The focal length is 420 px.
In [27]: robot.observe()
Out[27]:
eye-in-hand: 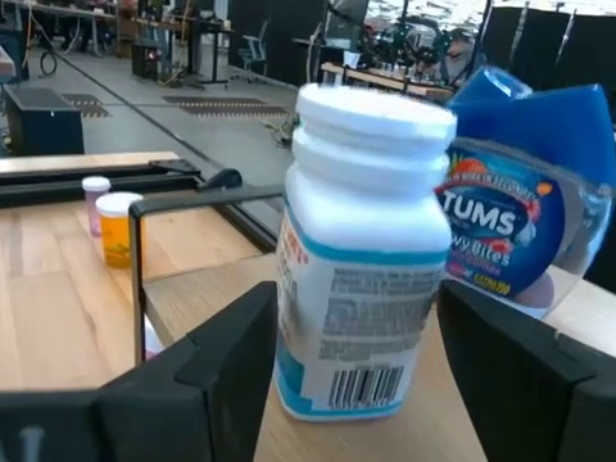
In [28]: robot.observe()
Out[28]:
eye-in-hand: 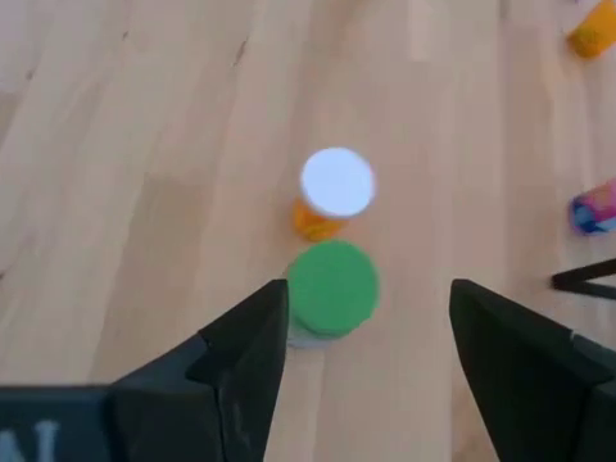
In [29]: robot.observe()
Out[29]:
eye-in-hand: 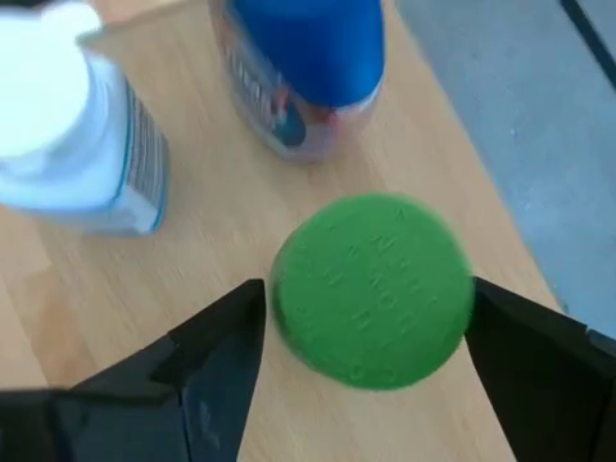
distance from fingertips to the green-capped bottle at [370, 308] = 2 centimetres.
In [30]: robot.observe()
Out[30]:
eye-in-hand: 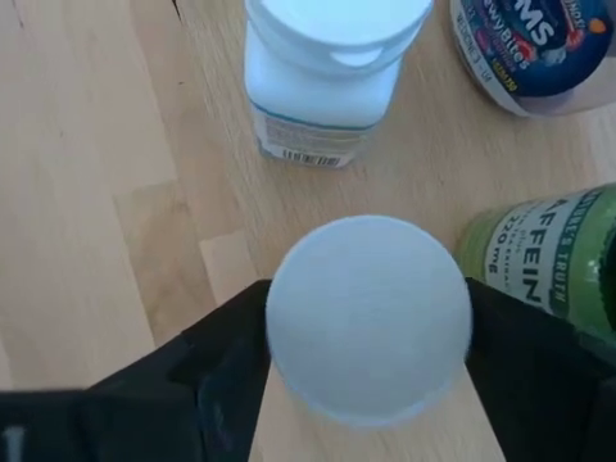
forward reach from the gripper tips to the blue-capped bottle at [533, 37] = 4 centimetres.
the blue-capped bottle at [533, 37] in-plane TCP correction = Right by 5 centimetres; up by 7 centimetres.
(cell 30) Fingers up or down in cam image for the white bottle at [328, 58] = Up.
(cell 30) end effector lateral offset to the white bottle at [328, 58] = Left by 1 centimetre.
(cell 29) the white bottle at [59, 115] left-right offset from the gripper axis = Left by 8 centimetres.
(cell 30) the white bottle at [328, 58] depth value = 8 centimetres.
